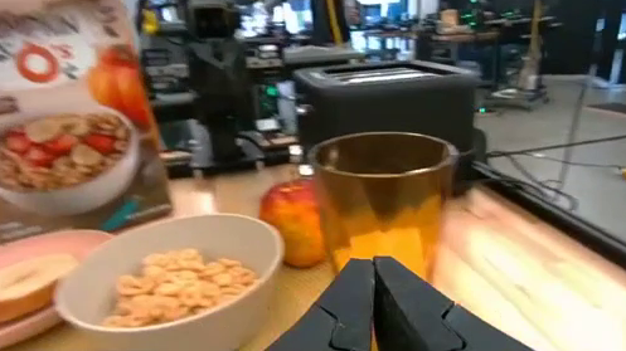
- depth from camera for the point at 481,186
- 0.587 metres
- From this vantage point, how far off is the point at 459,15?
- 4.985 metres
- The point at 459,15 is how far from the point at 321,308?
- 5.586 metres
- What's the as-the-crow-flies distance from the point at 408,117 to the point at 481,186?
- 0.175 metres
